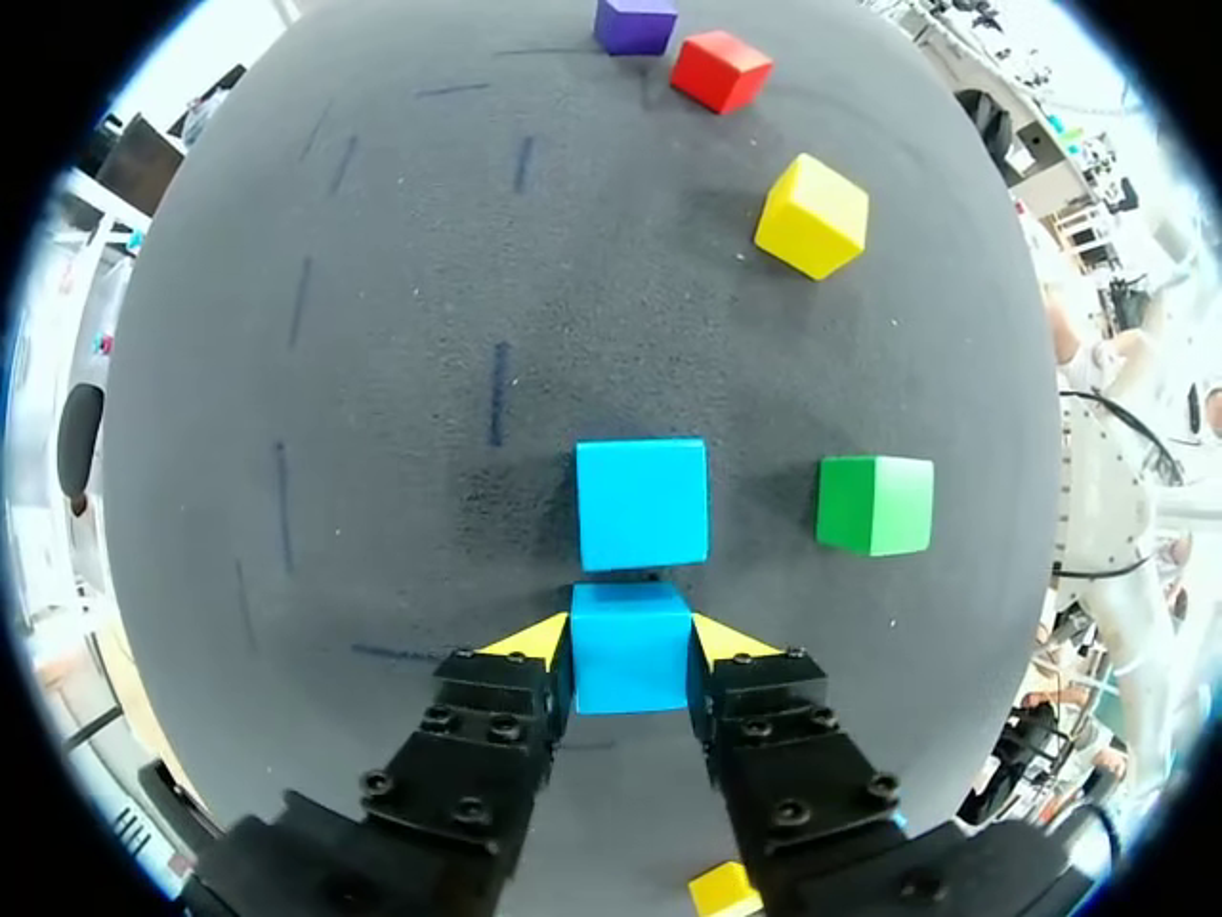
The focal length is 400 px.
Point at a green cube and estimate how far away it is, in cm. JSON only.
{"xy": [875, 497], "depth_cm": 10.1}
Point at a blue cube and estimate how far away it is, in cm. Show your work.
Pixel: (642, 488)
Opposite edges: (580, 506), (708, 502)
Apparent size = √((708 − 580)² + (506 − 502)²) = 128 px
Actual size ≈ 3.0 cm
Depth = focal length × actual size / apparent size = 400 × 3.0 / 128 = 9.4 cm
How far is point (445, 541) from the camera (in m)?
0.113
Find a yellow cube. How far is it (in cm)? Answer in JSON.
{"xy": [812, 220], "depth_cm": 10.1}
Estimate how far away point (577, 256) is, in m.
0.118
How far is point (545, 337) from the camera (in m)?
0.117
